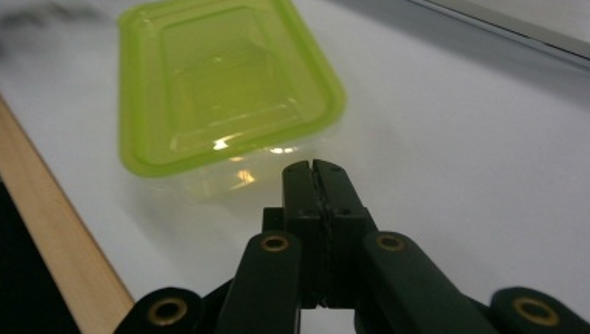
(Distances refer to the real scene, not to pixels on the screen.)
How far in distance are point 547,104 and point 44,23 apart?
0.428 meters

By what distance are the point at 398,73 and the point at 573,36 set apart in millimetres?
114

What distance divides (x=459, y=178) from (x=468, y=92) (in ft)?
0.233

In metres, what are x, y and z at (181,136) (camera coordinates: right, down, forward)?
(-0.074, -0.020, 0.216)

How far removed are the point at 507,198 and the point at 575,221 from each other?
3.1cm

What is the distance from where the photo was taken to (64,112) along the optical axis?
247mm

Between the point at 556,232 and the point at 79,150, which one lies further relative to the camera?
the point at 79,150

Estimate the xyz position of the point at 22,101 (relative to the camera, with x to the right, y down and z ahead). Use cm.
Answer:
(-21.6, -5.2, 25.7)

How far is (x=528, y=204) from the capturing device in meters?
0.178

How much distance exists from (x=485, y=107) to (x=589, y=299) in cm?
11.7

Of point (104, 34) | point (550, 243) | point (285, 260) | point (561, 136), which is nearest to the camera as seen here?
point (285, 260)

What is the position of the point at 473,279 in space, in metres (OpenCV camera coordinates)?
(0.083, 0.053, 0.159)

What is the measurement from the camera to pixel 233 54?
0.257m

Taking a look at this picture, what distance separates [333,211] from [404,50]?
0.215 meters

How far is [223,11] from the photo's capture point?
23.4 cm

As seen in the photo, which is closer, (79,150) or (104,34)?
(79,150)

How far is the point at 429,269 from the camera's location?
0.063 metres

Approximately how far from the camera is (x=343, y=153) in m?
0.206

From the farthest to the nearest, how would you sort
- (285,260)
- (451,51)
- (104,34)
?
(104,34)
(451,51)
(285,260)

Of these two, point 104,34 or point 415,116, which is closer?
point 415,116

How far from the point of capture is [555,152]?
0.640 feet

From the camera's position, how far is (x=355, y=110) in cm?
22.5

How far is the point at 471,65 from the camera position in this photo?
241 mm
